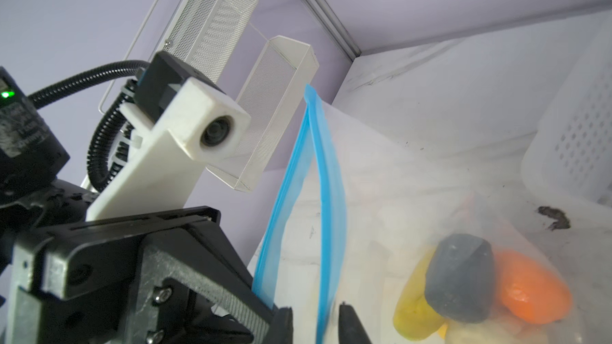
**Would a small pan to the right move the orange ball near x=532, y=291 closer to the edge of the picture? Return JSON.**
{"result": "no"}

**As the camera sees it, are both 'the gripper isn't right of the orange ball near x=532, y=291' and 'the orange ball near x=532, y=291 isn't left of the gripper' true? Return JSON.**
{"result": "yes"}

